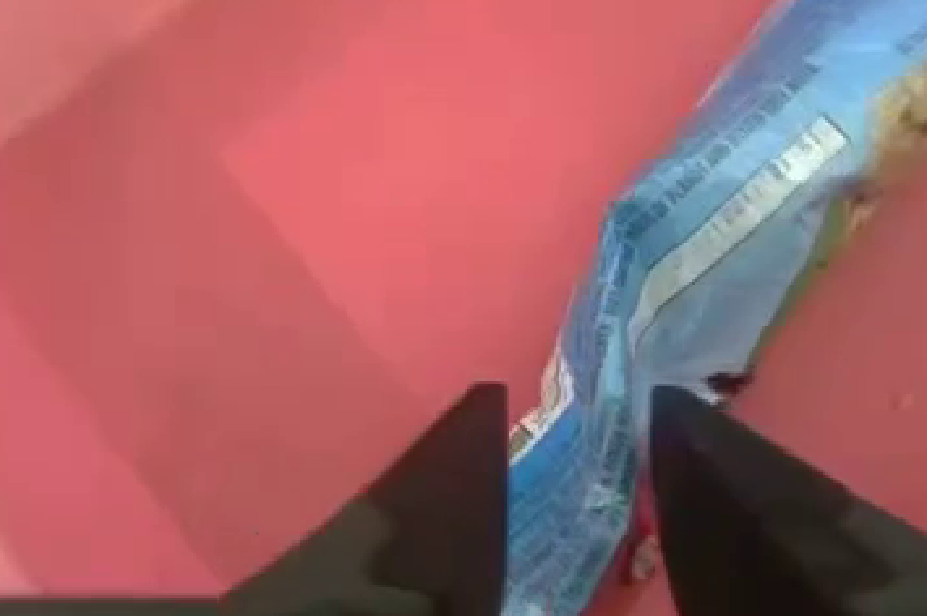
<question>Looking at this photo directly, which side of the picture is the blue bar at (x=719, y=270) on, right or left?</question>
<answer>Right.</answer>
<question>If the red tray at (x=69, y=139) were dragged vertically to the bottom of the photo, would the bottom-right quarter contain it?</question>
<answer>No.</answer>
